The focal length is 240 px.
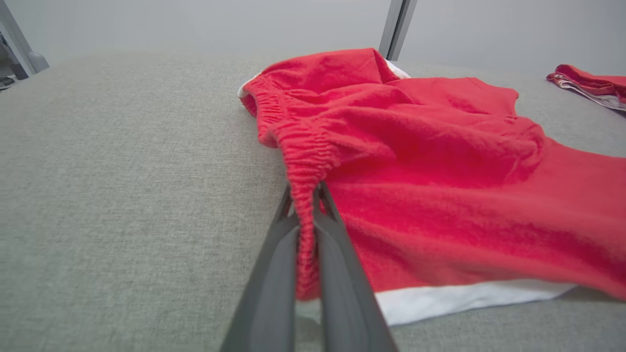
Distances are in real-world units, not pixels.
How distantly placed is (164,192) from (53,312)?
79mm

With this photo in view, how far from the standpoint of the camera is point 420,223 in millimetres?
144

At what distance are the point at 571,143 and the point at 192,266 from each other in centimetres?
36.7

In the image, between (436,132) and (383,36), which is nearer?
(436,132)

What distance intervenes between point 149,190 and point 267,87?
113mm

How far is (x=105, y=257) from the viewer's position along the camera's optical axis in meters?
0.13

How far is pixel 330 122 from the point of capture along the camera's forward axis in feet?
0.47

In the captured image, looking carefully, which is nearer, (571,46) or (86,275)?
(86,275)

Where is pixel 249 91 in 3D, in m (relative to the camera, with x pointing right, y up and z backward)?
(-0.051, 0.060, -0.190)

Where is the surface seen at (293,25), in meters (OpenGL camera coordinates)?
(-0.052, 0.374, -0.628)

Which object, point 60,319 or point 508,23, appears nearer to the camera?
point 60,319

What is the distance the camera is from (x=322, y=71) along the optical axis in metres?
0.22

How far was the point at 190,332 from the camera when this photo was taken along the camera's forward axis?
0.11 m

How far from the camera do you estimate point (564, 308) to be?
13.3 cm

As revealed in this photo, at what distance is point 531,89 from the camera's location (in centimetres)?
34.9

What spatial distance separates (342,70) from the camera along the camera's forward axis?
0.733ft

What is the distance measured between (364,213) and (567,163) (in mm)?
191
